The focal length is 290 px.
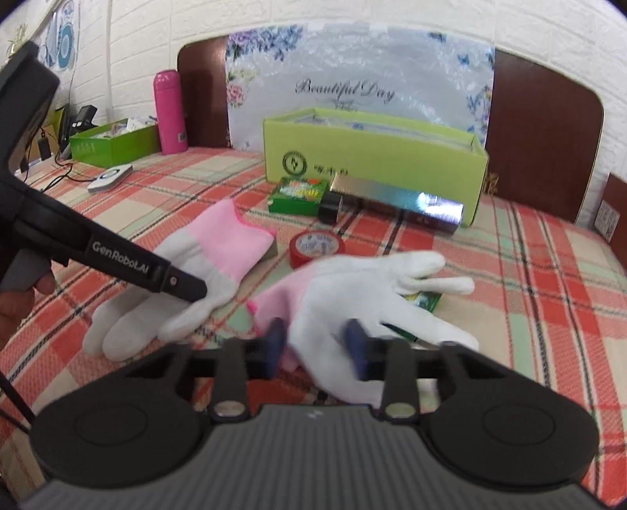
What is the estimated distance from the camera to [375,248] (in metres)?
0.27

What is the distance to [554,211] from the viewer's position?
0.36 metres

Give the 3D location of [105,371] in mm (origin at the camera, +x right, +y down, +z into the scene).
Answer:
(-138, 77, 144)

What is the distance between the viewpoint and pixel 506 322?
0.20 m

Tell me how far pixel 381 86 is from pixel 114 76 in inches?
32.27

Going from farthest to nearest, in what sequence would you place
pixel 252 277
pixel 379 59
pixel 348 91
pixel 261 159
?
pixel 261 159
pixel 348 91
pixel 379 59
pixel 252 277

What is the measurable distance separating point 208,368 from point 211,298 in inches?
4.73

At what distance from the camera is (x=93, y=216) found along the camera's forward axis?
1.040 feet

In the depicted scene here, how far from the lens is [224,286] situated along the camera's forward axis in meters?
0.21

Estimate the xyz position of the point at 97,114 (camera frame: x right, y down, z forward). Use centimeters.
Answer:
(-76.7, -49.5, 72.4)

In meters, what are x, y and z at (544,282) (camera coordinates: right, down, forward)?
(0.239, 0.028, 0.232)

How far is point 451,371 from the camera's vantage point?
0.07m

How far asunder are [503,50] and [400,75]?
0.18m

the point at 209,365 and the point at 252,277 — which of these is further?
the point at 252,277

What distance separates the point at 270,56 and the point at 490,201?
1.452 feet

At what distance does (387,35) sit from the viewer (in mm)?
347

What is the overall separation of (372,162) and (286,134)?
113 mm

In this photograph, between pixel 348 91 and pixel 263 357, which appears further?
pixel 348 91

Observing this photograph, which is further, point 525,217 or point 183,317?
point 525,217

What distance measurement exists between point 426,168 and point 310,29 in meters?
0.33

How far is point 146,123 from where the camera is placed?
56.9cm

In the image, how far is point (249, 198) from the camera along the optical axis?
0.35 meters

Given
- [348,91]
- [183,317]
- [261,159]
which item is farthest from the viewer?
[261,159]
